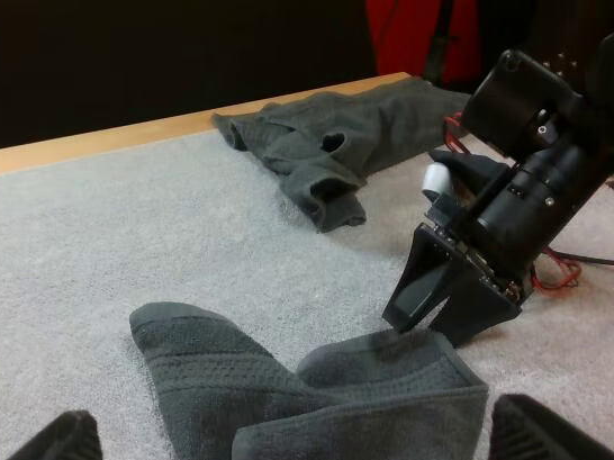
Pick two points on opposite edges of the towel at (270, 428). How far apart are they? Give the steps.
Real size ≈ 20.5 cm
Edges: (162, 417), (472, 451)
Size in the image = √((472 − 162)² + (451 − 417)²) = 312 px
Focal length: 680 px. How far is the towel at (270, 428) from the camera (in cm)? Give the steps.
Depth = focal length × real size / size in the image = 680 × 20.5 / 312 = 44.7 cm
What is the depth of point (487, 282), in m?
0.454
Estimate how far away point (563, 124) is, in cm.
43.8
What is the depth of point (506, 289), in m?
0.462
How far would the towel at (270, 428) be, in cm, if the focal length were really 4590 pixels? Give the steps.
Depth = focal length × real size / size in the image = 4590 × 20.5 / 312 = 301.6 cm
